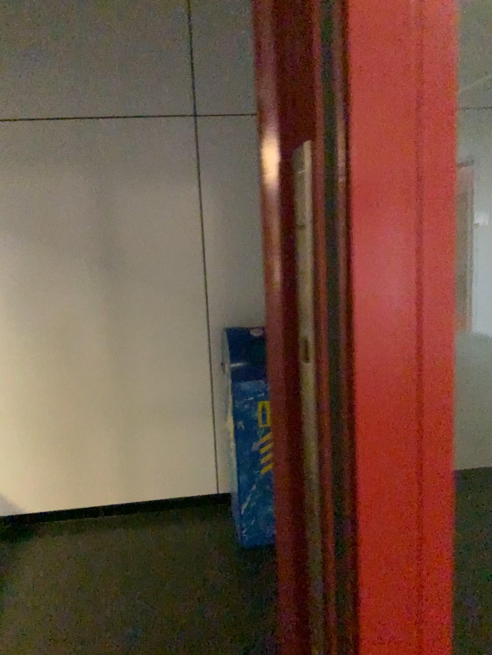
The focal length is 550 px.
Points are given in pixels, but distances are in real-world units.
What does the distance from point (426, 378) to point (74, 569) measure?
2705 mm

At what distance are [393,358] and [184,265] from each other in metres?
2.70

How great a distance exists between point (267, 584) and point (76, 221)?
6.47 feet

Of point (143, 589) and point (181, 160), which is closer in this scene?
point (143, 589)

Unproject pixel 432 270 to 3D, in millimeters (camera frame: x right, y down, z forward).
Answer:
(94, -29, 278)

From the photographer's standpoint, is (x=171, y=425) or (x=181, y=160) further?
(x=171, y=425)

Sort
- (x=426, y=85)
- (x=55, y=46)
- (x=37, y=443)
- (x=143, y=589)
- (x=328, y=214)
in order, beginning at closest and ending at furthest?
(x=426, y=85) < (x=328, y=214) < (x=143, y=589) < (x=55, y=46) < (x=37, y=443)

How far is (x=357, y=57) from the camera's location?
261 millimetres

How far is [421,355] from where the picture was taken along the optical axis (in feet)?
0.96

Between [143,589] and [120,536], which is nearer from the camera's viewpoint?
[143,589]

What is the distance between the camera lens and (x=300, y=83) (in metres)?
0.28

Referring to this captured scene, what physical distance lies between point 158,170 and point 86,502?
73.4 inches

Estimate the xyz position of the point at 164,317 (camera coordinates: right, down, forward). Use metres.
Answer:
(-0.44, -0.06, 2.97)

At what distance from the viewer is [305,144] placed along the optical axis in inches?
11.3

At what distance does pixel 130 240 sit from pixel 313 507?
2.70 meters

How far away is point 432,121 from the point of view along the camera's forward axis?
27cm

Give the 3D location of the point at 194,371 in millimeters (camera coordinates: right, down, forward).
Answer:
(-281, 241, 3034)

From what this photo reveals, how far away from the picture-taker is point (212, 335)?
119 inches

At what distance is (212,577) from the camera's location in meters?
2.48

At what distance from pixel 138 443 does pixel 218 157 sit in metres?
1.62

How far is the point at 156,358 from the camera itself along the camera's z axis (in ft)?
9.85

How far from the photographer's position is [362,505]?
308mm

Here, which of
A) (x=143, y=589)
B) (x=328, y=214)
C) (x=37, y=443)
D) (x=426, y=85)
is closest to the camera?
(x=426, y=85)
